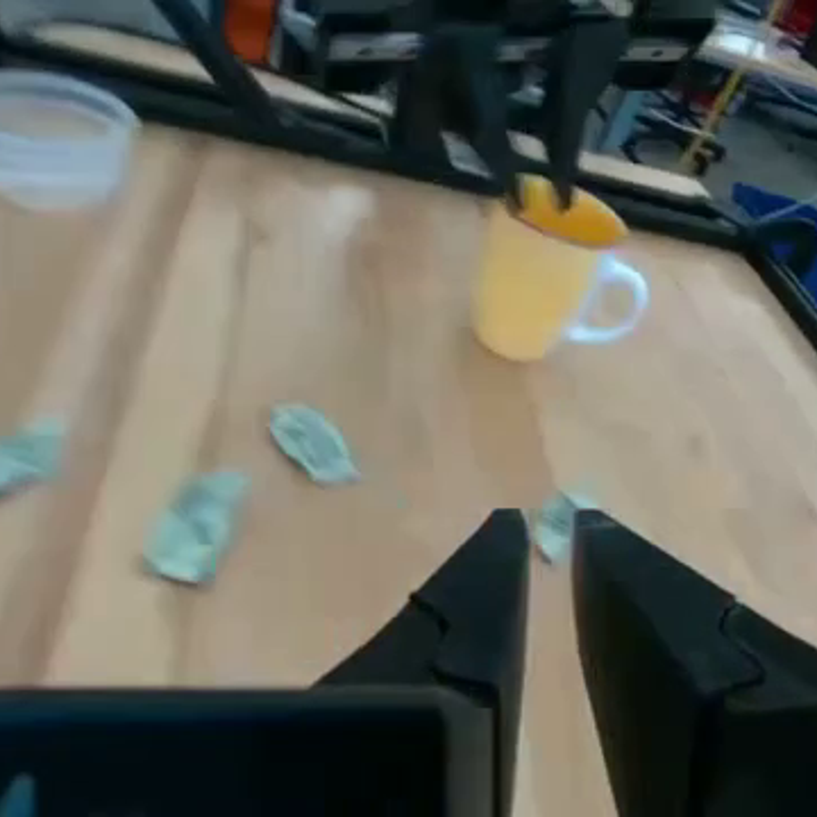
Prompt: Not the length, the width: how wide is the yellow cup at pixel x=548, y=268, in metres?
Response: My estimate is 0.106 m.

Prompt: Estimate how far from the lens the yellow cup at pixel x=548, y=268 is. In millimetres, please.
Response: Around 449 mm.

